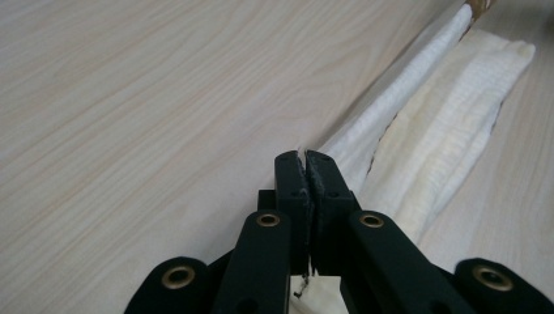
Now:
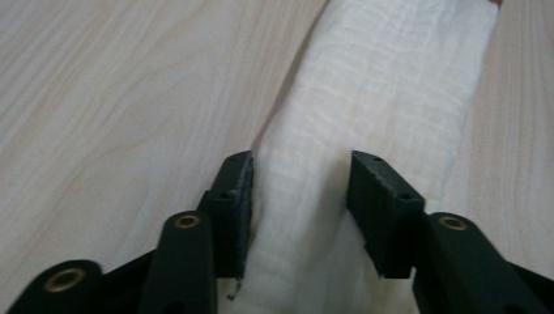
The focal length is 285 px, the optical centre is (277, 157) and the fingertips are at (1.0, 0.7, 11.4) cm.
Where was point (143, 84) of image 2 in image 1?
[303, 90]
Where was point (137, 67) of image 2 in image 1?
[301, 82]
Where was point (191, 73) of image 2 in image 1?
[330, 92]
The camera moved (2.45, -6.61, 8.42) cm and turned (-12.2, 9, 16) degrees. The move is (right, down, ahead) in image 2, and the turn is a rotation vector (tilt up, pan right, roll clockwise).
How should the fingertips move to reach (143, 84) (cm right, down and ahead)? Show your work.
In image 1: (303, 90)
Lens distortion: small
Without the rotation = (303, 90) rotated by (12.2, -9, -16) degrees = (229, 23)
Parallax in x = 229 − 143 = 86 px
Pixels from centre = 229 − 277 = -48 px
Depth = (focal length × move right − pixels from centre × move ahead) ÷ parallax = (285 × 2.45 − (-48) × 8.42) ÷ 86 = (698.25 − (-404.16)) ÷ 86 = 1102.41 ÷ 86 = 12.8 cm
Right of the camera = (x − centre x) × depth ÷ focal length = (143 − 277) × 12.8 ÷ 285 = -6.0 cm
Down from the camera = (y − centre y) × depth ÷ focal length = (84 − 157) × 12.8 ÷ 285 = -3.3 cm
Offset = (right, down, depth) − fingertips = (-6.0, -3.3, 12.8) − (1.0, 0.7, 11.4) = (-7.0, -4.0, 1.4) cm
Between the fingers? no
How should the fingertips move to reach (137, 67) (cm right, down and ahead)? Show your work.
In image 1: (301, 82)
Lens distortion: small
Without the rotation = (301, 82) rotated by (12.2, -9, -16) degrees = (224, 15)
Parallax in x = 224 − 137 = 87 px
Pixels from centre = 224 − 277 = -53 px
Depth = (focal length × move right − pixels from centre × move ahead) ÷ parallax = (285 × 2.45 − (-53) × 8.42) ÷ 87 = (698.25 − (-446.26)) ÷ 87 = 1144.51 ÷ 87 = 13.2 cm
Right of the camera = (x − centre x) × depth ÷ focal length = (137 − 277) × 13.2 ÷ 285 = -6.5 cm
Down from the camera = (y − centre y) × depth ÷ focal length = (67 − 157) × 13.2 ÷ 285 = -4.2 cm
Offset = (right, down, depth) − fingertips = (-6.5, -4.2, 13.2) − (1.0, 0.7, 11.4) = (-7.5, -4.9, 1.8) cm
Between the fingers? no
